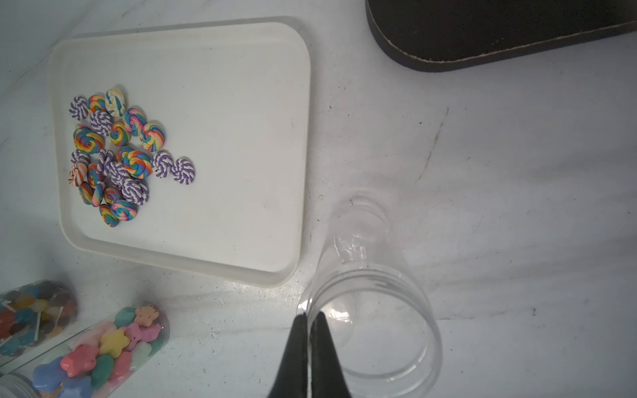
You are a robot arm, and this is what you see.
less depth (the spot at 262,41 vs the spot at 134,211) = the spot at 262,41
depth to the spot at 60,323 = 28.7 centimetres
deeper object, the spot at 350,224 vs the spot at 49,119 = the spot at 49,119
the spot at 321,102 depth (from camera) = 19.7 centimetres
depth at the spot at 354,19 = 18.4 centimetres
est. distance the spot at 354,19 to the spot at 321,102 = 6.5 centimetres
